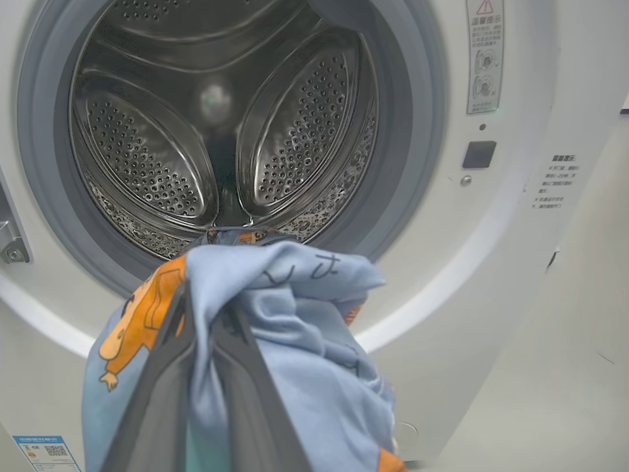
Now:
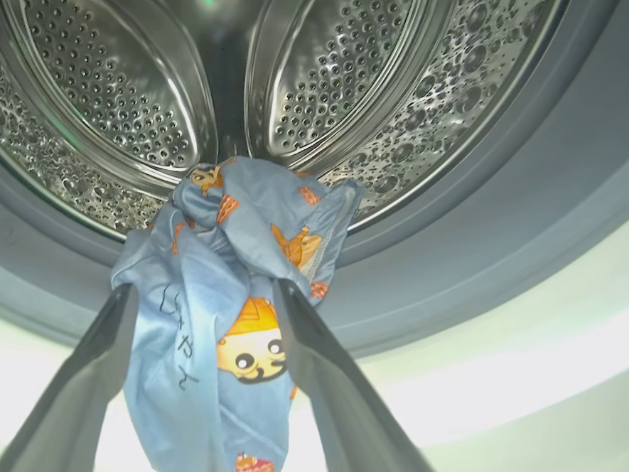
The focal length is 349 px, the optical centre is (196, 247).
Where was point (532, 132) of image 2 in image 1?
[367, 198]
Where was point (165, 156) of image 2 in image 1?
[180, 207]
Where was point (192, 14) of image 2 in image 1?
[198, 117]
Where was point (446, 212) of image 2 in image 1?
[334, 240]
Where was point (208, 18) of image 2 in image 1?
[208, 119]
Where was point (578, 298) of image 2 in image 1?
[395, 281]
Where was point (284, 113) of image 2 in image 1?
[264, 176]
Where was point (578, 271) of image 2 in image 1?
[388, 267]
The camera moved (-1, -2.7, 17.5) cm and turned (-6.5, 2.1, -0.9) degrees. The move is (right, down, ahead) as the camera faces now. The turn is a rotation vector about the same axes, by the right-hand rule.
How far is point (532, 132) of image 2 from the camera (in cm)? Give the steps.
In image 1: (367, 198)
Lens distortion: too large to triangulate
Depth ≈ 16.6 cm
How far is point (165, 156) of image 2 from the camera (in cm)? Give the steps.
In image 1: (180, 207)
Lens distortion: small
Corrected for the turn = (180, 207) rotated by (6.5, -2.1, 0.9) degrees = (168, 166)
Disparity in y = 166 - 156 = 10 px
Pixels from centre = 166 - 247 = -81 px
Depth = (focal length × move down - pixels from centre × move ahead) / disparity = (349 × (-2.7) - (-81) × 17.5) / 10 = (-942.3 - (-1417.5)) / 10 = 475.2 / 10 = 47.5 cm
